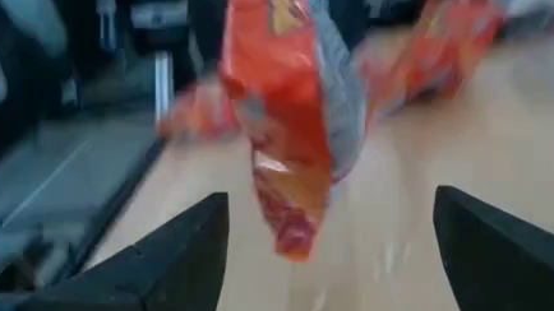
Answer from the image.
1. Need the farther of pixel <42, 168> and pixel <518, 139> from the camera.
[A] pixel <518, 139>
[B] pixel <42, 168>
B
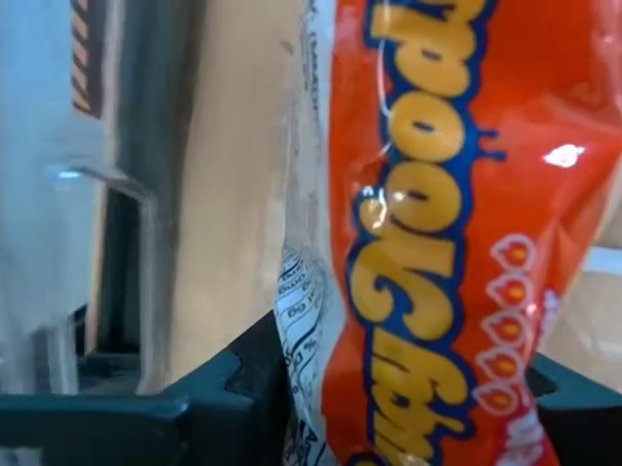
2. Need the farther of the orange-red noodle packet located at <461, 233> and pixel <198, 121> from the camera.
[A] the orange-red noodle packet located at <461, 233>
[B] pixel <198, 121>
B
